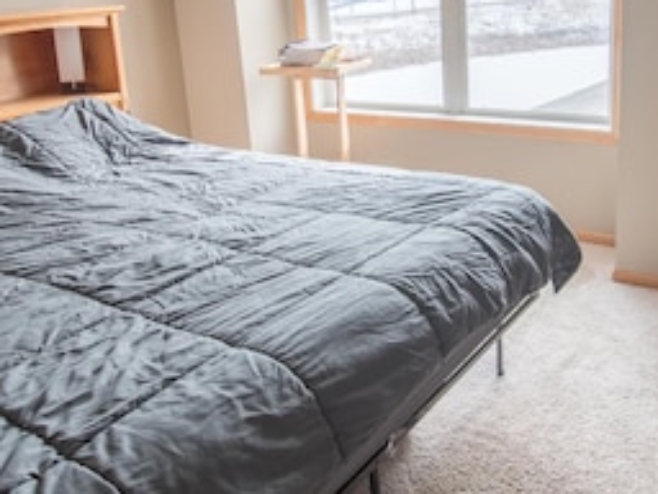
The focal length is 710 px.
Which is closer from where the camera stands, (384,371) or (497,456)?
(384,371)

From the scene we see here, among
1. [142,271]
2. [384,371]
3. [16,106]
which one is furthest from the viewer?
[16,106]

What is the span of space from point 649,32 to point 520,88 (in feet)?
3.44

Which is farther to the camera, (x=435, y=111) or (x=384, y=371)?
(x=435, y=111)

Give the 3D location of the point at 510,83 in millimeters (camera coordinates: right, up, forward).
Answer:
(982, 884, 3643)

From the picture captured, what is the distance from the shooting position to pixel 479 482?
6.59ft

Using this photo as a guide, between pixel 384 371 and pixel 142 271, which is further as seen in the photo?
pixel 142 271

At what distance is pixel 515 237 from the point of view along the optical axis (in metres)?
1.97

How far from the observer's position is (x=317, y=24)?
165 inches

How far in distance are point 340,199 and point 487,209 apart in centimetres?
47

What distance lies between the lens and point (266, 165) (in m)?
2.65

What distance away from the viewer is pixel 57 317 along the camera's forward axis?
1621 millimetres

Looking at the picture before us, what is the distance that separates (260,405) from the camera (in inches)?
51.2

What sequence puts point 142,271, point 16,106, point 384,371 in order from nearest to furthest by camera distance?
point 384,371
point 142,271
point 16,106

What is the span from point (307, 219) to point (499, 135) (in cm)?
187

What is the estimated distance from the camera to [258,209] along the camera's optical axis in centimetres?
224

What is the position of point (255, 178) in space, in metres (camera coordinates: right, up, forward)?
(-0.25, 0.25, 2.52)

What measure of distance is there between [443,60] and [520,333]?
1.75 m

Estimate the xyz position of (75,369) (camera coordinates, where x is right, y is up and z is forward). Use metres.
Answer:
(-0.46, -0.21, 1.41)

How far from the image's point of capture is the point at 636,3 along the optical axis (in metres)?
2.59

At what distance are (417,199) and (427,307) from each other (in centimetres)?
59

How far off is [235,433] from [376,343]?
1.21ft

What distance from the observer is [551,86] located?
3501 millimetres
